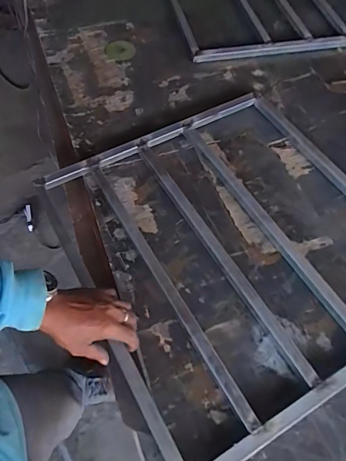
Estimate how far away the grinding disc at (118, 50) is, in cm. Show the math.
Opposite edges: (104, 51), (136, 51)
Actual span ≈ 8.2 cm
Span in the image = 136 − 104 = 32 px
Focal length ≈ 390 px
Distance = focal length × actual span ÷ span in the image = 390 × 8.2 ÷ 32 = 99.9 cm
